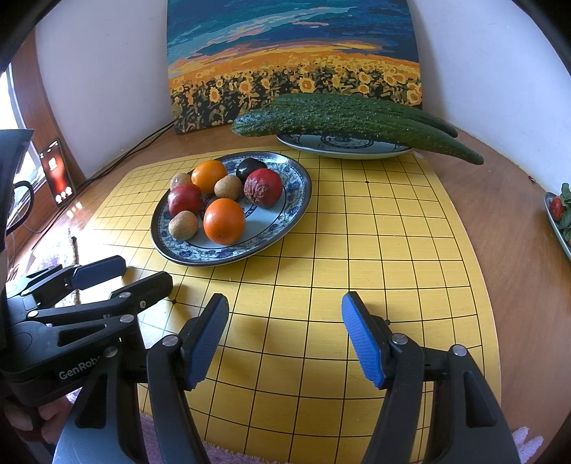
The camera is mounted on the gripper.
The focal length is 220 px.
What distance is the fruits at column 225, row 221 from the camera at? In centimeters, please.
Roughly 14.4 cm
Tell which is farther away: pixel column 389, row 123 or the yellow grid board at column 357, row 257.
Pixel column 389, row 123
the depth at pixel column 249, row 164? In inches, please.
Roughly 7.5 in
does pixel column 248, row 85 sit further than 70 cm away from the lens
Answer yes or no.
No
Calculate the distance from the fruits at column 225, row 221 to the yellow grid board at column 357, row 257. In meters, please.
Roughly 0.094 m
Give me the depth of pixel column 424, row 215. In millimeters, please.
Roughly 164 mm
